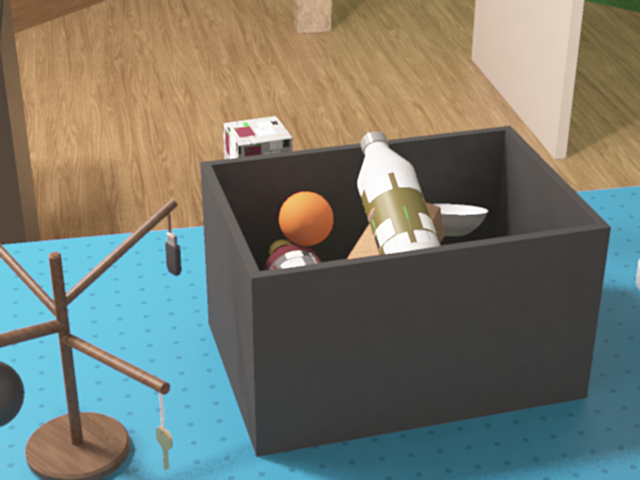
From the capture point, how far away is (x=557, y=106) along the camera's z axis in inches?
138.67

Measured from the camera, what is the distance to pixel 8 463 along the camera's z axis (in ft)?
4.134

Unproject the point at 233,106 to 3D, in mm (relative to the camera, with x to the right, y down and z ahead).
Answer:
(-279, -431, 3914)

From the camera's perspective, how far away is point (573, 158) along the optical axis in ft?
11.794

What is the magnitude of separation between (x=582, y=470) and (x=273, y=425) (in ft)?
1.059

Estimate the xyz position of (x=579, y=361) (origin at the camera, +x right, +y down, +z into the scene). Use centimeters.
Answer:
(28.4, 13.3, 133.0)

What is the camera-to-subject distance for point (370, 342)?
4.061ft

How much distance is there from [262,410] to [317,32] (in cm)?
339.1

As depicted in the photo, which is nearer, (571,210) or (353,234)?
(571,210)

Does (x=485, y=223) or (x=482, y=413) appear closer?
(x=482, y=413)

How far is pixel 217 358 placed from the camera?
142.3 cm

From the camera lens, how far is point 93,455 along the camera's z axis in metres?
1.250

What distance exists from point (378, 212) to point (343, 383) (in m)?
0.183

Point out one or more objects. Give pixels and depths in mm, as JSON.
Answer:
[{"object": "key", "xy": [165, 443], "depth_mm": 1119}]

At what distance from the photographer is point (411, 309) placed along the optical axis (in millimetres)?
1232

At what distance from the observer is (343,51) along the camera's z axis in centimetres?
434.0

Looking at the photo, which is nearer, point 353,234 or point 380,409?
point 380,409

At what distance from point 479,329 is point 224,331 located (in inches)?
11.50
